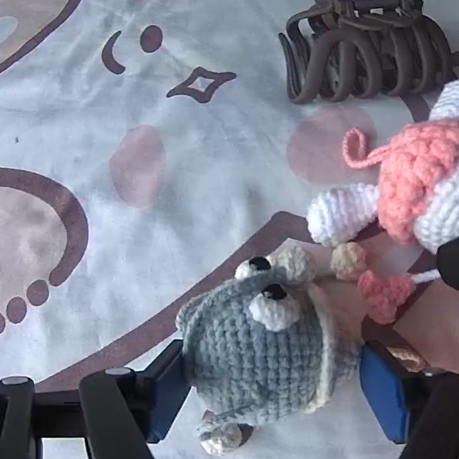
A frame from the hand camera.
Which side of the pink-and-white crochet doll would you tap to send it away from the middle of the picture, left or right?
Left
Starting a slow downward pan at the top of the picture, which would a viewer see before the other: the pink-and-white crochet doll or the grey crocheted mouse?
The pink-and-white crochet doll
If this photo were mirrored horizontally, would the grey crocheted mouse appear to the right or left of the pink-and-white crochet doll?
Right
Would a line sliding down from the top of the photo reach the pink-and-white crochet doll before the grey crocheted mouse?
Yes
